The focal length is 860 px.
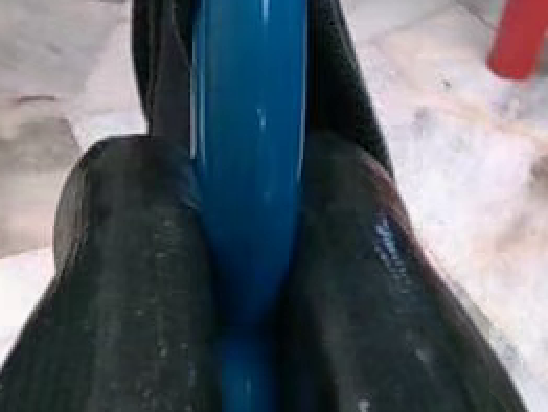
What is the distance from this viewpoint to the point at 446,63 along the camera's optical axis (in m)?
1.237

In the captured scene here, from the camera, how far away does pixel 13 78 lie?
1.258m

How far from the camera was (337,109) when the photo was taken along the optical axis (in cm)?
10.1

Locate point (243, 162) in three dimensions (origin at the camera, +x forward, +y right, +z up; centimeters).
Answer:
(7.1, -0.3, 0.4)

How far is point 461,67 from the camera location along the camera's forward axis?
1229mm

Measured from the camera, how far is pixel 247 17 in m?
0.072

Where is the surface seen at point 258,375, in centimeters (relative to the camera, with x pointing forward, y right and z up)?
(7.2, -0.2, -1.4)

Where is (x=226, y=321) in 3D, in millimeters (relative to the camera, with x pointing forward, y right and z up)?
(73, -4, -10)

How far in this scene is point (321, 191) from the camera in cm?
8.1

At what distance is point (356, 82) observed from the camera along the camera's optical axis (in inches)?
4.03

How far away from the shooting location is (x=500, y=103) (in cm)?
118.4

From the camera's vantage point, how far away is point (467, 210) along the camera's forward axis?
3.515 ft
